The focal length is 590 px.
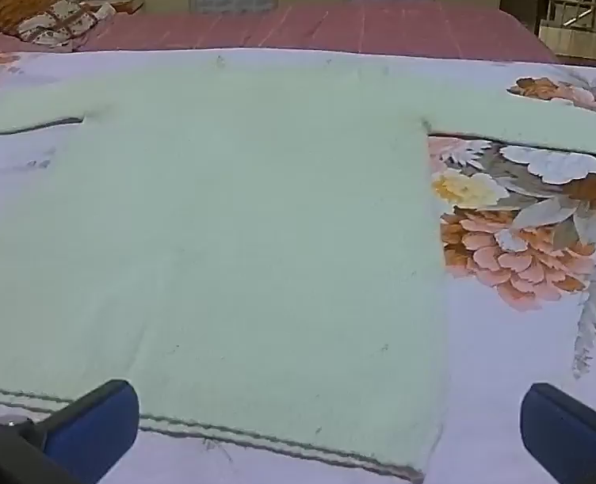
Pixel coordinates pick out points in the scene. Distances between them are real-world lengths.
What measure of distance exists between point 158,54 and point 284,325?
557 mm

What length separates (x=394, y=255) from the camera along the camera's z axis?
415 millimetres

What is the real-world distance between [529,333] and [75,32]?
2085 millimetres

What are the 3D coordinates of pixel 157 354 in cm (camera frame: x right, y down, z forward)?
(-8.3, 6.5, 33.8)

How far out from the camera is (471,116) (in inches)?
24.25

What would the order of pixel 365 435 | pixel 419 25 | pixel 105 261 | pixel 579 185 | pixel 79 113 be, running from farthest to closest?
pixel 419 25, pixel 79 113, pixel 579 185, pixel 105 261, pixel 365 435

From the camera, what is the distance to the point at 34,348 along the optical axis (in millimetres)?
341

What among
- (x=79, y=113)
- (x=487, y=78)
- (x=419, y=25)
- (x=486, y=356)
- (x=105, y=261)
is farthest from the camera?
(x=419, y=25)

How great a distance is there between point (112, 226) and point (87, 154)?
0.137 metres

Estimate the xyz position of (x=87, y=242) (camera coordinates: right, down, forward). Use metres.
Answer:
(-0.159, 0.000, 0.430)

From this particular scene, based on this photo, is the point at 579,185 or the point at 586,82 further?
the point at 586,82

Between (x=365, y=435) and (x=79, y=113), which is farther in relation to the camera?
(x=79, y=113)

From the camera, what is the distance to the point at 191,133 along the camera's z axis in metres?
0.577

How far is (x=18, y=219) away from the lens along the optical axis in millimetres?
459

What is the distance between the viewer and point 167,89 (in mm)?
669

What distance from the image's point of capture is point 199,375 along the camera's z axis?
0.325 meters

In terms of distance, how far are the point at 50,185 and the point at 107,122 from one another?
129 millimetres

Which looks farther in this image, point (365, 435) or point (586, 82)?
point (586, 82)

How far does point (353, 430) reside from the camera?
0.292 metres

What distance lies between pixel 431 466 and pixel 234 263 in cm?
19.8

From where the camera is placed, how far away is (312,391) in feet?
1.030

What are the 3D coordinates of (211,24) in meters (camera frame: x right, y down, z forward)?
(-0.327, -0.801, 2.084)

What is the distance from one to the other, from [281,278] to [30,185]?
0.877ft
